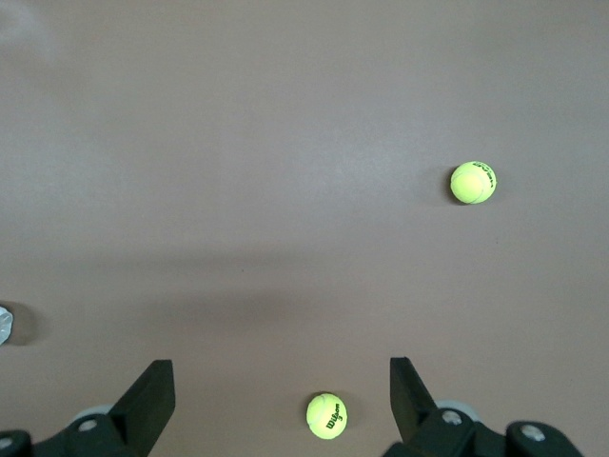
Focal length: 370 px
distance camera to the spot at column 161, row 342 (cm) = 64
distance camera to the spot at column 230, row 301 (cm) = 64
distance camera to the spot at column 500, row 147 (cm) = 61
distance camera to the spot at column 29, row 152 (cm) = 61
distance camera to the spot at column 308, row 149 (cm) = 61
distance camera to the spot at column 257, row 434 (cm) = 66
